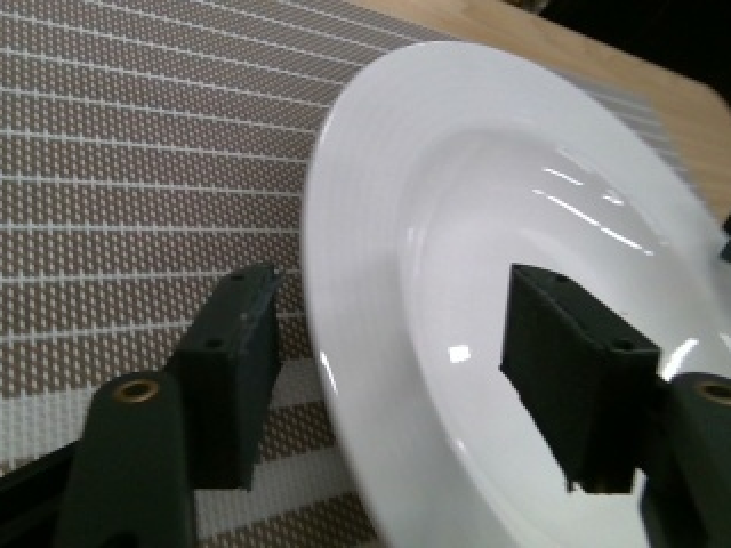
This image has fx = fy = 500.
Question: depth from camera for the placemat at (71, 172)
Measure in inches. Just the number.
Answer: 4.6

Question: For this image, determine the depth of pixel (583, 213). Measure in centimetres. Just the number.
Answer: 20.0

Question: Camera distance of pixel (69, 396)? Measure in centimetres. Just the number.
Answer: 9.7

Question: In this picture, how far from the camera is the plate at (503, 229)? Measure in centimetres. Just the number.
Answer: 18.4

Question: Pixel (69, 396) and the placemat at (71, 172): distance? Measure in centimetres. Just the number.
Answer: 5.4

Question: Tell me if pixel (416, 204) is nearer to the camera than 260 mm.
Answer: yep

